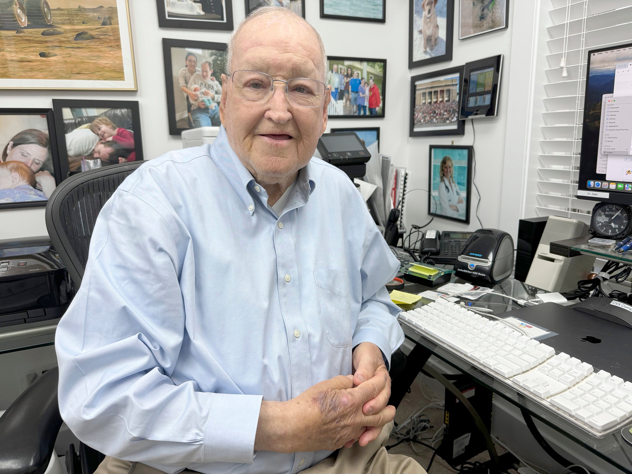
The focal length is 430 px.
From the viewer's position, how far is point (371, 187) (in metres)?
1.88

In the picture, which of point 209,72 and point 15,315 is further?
point 209,72

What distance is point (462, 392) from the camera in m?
1.74

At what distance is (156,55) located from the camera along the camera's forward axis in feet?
6.38

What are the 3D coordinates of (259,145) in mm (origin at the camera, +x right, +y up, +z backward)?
(-118, 191, -895)

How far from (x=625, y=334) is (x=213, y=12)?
6.57ft

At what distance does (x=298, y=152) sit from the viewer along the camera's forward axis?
3.04ft

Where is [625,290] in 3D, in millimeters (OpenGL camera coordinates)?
(1035, -178, -1442)

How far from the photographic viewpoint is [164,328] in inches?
30.6

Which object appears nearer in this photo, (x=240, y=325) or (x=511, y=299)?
(x=240, y=325)

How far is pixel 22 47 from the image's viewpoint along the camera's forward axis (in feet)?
5.58

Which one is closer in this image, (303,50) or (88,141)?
(303,50)

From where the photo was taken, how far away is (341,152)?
5.67 feet

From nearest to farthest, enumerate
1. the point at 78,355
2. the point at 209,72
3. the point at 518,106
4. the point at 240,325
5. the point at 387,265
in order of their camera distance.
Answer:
the point at 78,355, the point at 240,325, the point at 387,265, the point at 518,106, the point at 209,72

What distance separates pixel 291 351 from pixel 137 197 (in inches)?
16.7

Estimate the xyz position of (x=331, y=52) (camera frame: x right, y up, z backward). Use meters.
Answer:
(0.08, 0.97, -2.27)

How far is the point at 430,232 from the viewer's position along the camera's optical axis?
183 cm

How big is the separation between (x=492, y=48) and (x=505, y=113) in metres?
0.29

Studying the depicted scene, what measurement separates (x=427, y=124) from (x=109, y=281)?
76.2 inches

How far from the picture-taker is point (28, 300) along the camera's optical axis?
1263mm

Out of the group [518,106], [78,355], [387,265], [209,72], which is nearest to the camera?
[78,355]

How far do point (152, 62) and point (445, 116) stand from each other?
1.41m

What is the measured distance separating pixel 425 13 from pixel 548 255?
146cm
